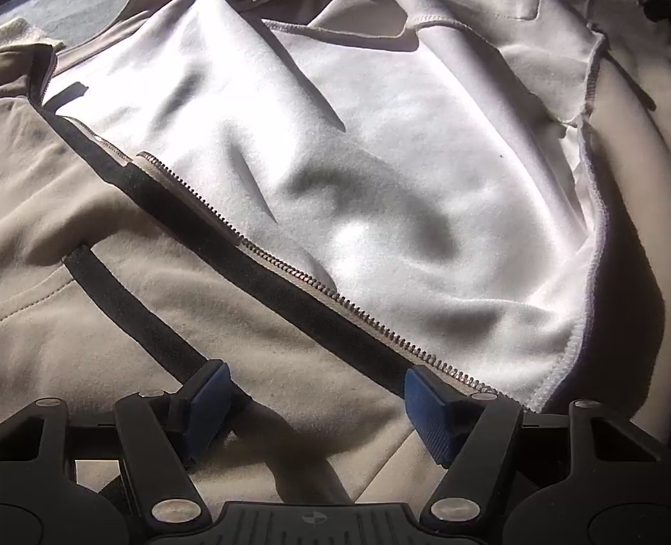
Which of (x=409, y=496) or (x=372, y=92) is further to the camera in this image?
(x=372, y=92)

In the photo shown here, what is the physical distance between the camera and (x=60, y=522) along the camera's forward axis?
0.054 m

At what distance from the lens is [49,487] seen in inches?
2.38

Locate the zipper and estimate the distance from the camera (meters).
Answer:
[290,269], 0.208 meters

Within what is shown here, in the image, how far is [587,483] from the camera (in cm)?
6.4

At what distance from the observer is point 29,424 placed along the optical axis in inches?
3.17

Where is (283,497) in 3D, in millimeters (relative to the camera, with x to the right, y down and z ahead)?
(-17, 78, 150)

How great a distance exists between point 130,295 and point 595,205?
22.1cm

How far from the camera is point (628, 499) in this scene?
5.8 cm

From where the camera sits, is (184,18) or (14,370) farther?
(184,18)

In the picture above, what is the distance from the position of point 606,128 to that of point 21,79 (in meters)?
0.435

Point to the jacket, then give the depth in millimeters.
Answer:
[252, 177], 236 millimeters

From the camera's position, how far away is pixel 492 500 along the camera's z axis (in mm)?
66

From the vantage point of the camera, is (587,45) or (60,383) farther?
(587,45)

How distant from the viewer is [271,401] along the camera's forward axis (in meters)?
0.171

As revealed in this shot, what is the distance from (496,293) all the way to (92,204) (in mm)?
203

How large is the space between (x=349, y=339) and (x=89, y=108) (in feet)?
0.874

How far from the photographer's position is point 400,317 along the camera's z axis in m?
0.186

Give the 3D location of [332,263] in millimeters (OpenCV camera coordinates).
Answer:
(-1, -4, 206)
